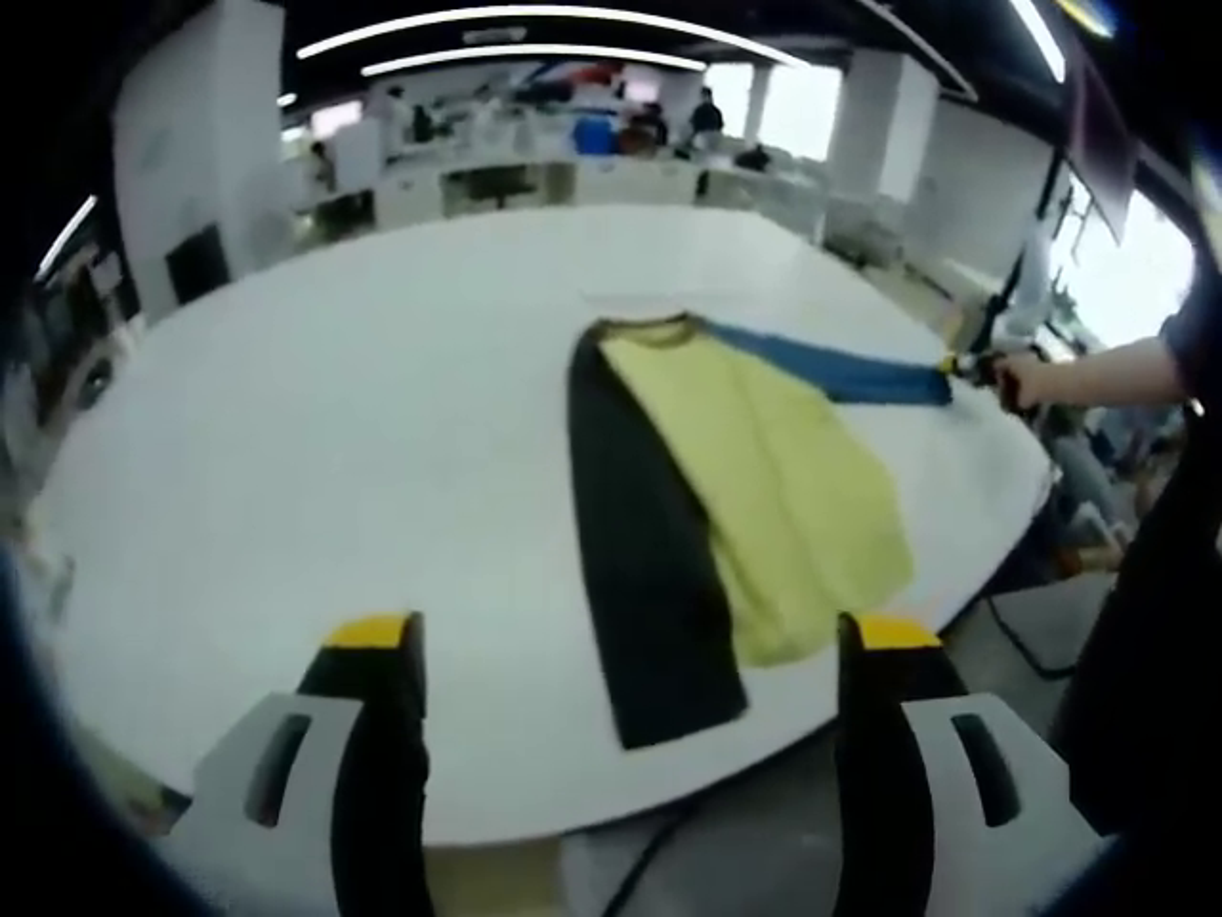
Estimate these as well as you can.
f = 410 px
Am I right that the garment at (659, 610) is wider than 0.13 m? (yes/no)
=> no
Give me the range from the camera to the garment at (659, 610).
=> 0.270 m
